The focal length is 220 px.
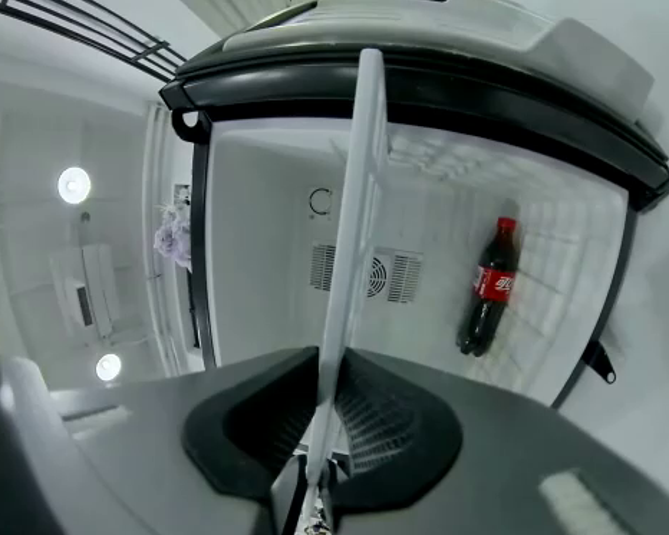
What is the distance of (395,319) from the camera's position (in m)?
0.39

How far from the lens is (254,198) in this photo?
0.773 feet

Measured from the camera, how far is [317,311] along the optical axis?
1.368ft

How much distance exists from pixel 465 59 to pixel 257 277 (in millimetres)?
300

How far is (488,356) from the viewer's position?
12.51 inches

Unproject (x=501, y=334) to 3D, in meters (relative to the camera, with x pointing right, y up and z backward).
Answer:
(0.269, -0.115, -0.296)

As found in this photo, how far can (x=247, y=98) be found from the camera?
0.377 ft

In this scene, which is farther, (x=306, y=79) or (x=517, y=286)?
(x=517, y=286)

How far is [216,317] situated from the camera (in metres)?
0.21

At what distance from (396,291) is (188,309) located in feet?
15.94

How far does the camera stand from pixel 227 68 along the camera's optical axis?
3.85 inches

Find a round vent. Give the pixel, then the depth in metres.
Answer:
(376, 277), 0.371 metres

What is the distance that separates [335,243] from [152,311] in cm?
470.7

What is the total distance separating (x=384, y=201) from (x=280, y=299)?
0.24 m

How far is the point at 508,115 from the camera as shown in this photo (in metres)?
0.09

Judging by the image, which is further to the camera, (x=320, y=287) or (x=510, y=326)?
(x=320, y=287)

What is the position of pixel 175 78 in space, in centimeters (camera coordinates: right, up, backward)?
(-12.3, 14.3, -10.3)

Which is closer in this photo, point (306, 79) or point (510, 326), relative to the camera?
point (306, 79)
